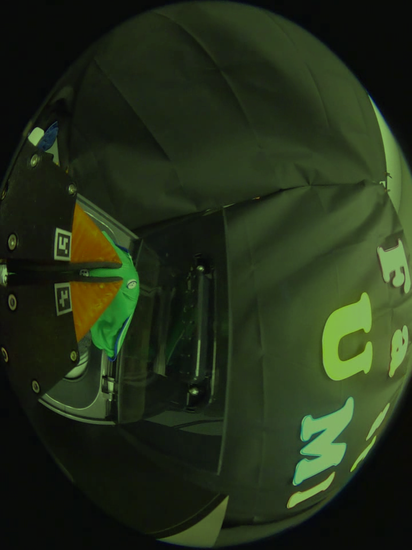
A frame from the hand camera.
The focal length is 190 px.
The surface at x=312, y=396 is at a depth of 47.4 cm.
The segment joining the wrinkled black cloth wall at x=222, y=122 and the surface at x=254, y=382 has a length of 92.3 cm.
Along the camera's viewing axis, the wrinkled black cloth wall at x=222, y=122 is 46.6 cm out.
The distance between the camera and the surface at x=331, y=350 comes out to 50.7 cm.
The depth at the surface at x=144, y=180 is 63.7 cm.
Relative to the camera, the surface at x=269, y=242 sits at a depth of 66.1 cm.
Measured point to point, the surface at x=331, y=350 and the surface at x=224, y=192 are 76.1 cm apart.
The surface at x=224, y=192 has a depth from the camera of 65.1 cm.
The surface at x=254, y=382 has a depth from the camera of 59.8 cm.
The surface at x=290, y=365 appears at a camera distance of 56.6 cm.
